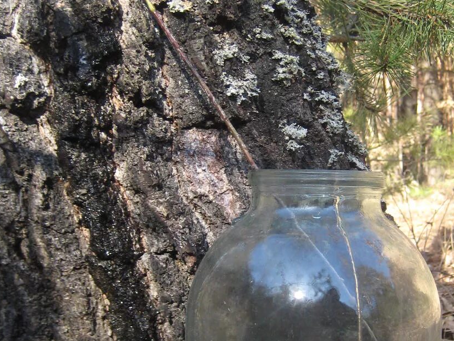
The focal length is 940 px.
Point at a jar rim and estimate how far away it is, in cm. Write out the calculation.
Pixel: (315, 180)
Opposite edges: (250, 180), (384, 180)
Size in pixels = 384 - 250 = 134 px
Physical size: about 8.5 cm
Depth = focal length * physical size / size in pixels = 940 * 8.5 / 134 = 59.6 cm
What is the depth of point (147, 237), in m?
0.652
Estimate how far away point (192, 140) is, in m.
0.665
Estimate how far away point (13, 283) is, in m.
0.660
